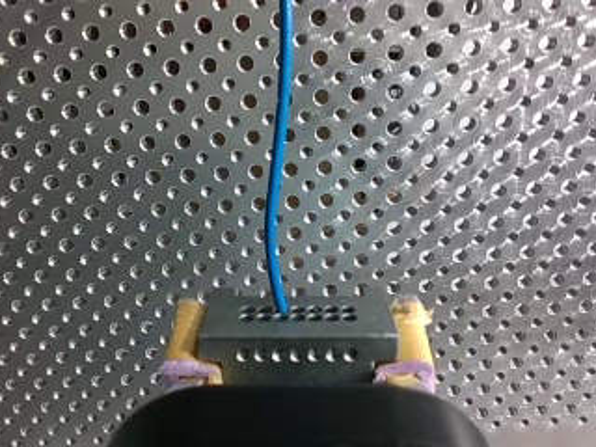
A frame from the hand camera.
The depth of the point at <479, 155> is 31.9 centimeters.
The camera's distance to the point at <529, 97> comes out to 31.0 centimeters.
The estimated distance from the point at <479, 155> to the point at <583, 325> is 13.5 centimeters.
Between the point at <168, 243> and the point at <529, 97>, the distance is 22.4 centimeters.
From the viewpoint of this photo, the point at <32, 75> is 31.1 centimeters away.
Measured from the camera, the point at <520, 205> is 33.1 centimeters away.
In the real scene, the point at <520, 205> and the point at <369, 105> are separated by 10.8 centimeters, point to point.
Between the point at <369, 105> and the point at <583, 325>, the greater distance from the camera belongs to the point at <583, 325>.
